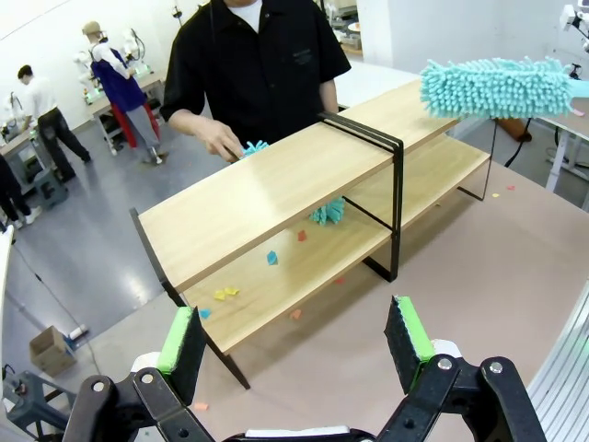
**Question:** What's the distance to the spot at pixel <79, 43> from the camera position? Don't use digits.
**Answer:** Three hundred thirty-five centimetres

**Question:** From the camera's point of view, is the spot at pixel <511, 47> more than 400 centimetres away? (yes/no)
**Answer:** No

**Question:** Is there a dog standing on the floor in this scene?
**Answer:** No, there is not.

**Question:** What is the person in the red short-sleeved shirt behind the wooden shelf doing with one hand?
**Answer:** The shirt is black, not red; the hand is holding a blue duster.

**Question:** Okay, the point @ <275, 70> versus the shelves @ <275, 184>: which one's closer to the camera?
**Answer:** The shelves

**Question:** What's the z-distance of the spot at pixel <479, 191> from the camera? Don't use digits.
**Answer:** Ninety-one centimetres

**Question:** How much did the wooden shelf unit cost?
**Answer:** The price of the shelf unit cannot be determined from the photo.

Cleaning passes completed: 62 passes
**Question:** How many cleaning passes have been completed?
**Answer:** A total of 62 passes have been completed.

